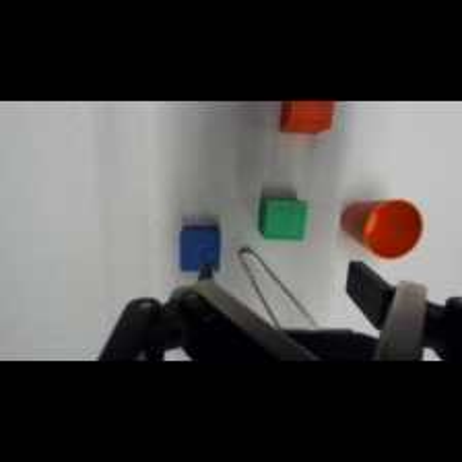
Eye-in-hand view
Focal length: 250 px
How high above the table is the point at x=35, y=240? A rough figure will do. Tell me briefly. It's 0 cm up.
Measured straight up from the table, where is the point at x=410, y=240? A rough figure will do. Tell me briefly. Its height is 7 cm.
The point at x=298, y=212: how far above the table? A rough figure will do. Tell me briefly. It's 5 cm up.
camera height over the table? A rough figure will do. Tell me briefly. It's 38 cm up.
